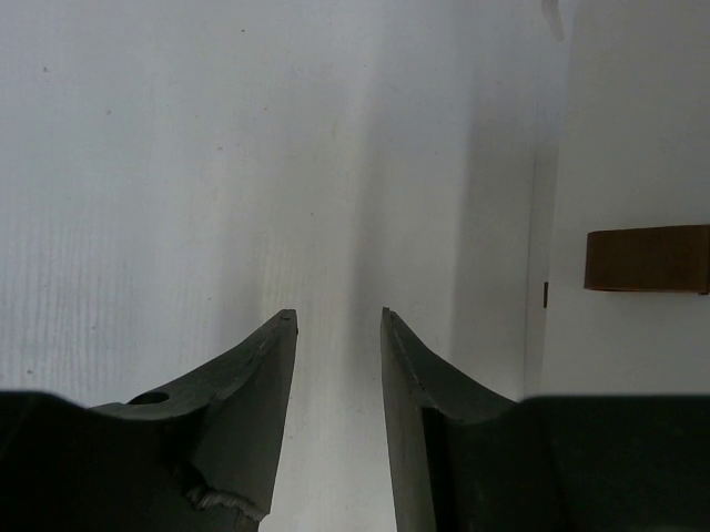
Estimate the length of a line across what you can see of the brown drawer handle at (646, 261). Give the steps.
Physical span: about 2.0 cm
Edge pixels: (646, 228), (646, 292)
Apparent span = 292 - 228 = 64 px
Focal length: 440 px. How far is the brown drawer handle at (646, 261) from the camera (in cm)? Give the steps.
Depth = focal length * physical span / apparent span = 440 * 2.0 / 64 = 13.8 cm
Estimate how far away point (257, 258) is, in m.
0.28
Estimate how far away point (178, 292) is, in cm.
26.5
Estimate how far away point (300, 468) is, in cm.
28.7
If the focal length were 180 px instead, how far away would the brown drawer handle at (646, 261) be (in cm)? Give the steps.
Depth = focal length * physical span / apparent span = 180 * 2.0 / 64 = 5.6 cm
